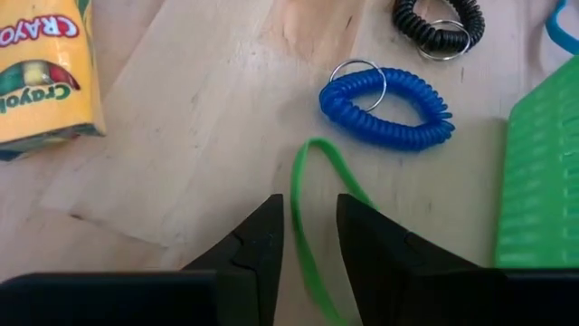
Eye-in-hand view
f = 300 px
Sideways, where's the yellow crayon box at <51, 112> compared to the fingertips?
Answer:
8.0 centimeters to the left.
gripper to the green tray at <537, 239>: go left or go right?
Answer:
Right.
